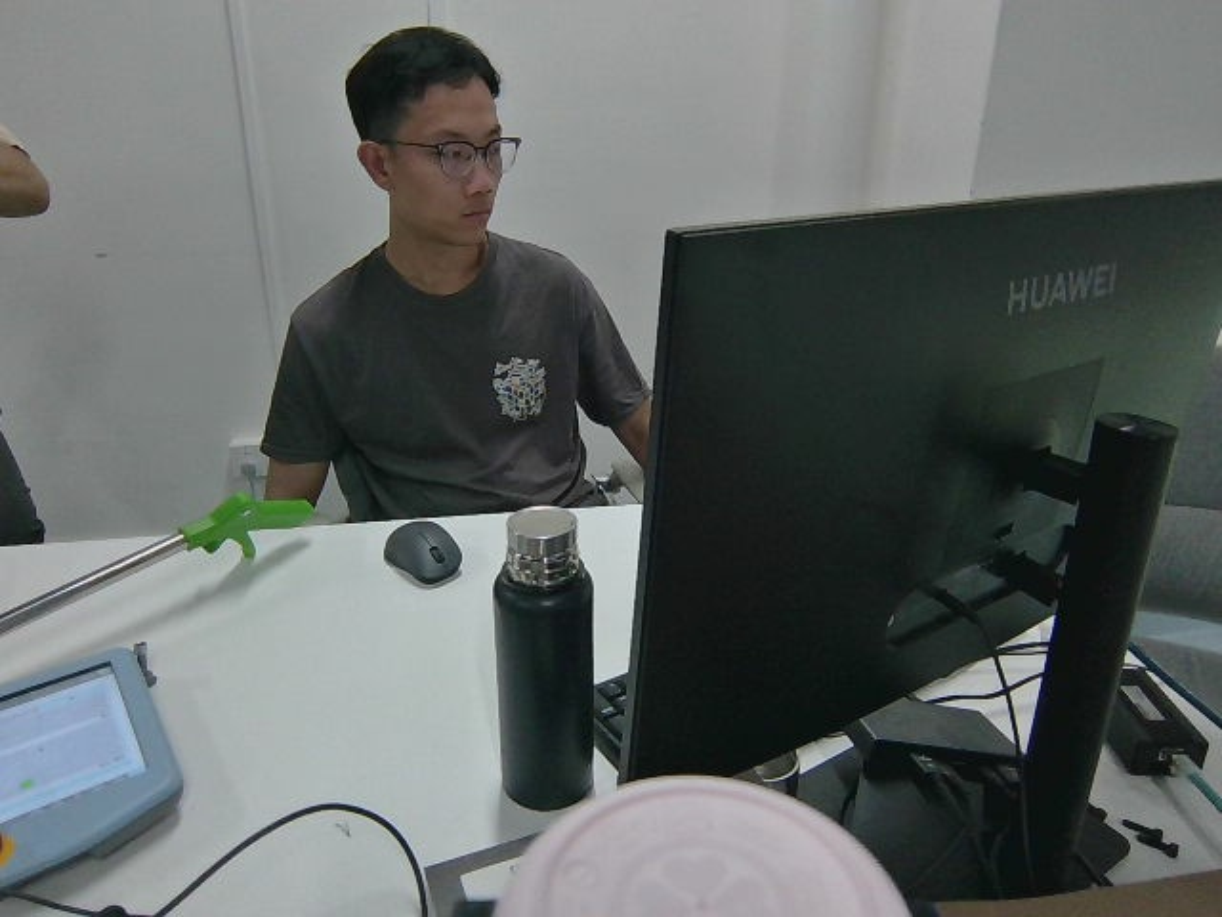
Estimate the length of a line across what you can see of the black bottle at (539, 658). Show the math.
Actual size ≈ 6.5 cm
Edge pixels: (497, 658), (590, 658)
Apparent size = 590 − 497 = 93 px
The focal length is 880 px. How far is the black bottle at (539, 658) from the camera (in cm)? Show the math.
Distance from the camera = focal length × actual size ÷ apparent size = 880 × 6.5 ÷ 93 = 61.5 cm
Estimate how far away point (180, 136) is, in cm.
194.4
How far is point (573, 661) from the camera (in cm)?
61.4
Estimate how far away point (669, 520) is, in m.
0.404
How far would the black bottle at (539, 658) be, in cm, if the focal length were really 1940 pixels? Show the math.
Distance from the camera = focal length × actual size ÷ apparent size = 1940 × 6.5 ÷ 93 = 135.6 cm
